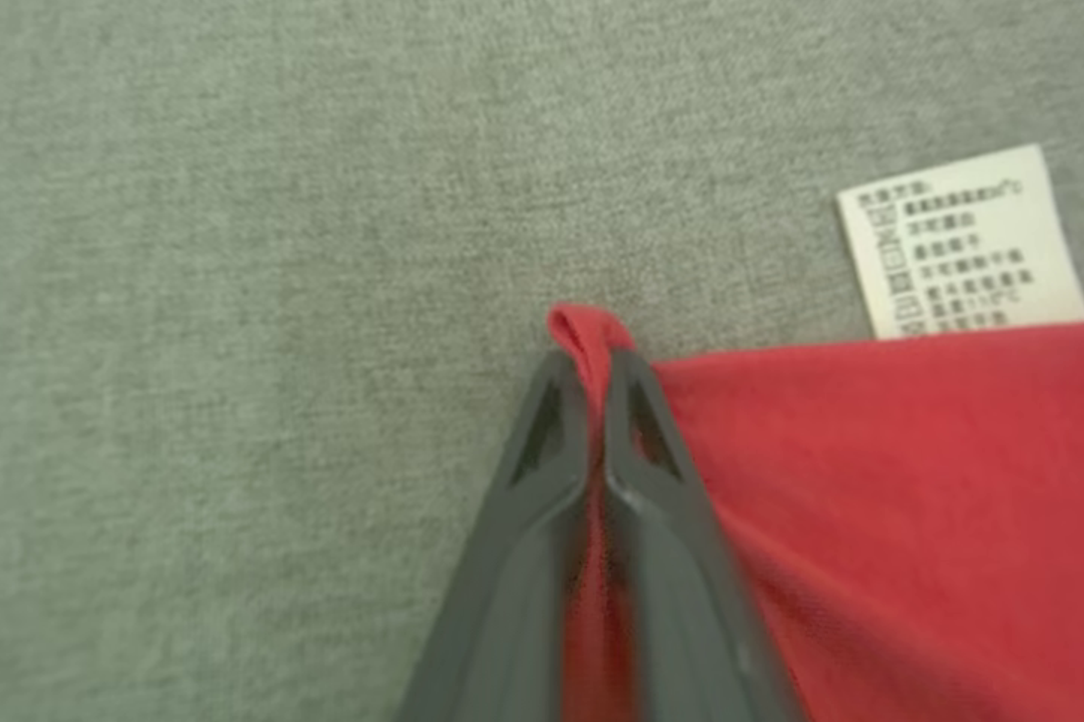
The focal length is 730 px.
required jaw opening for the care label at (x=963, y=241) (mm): 30
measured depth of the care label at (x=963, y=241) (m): 0.10
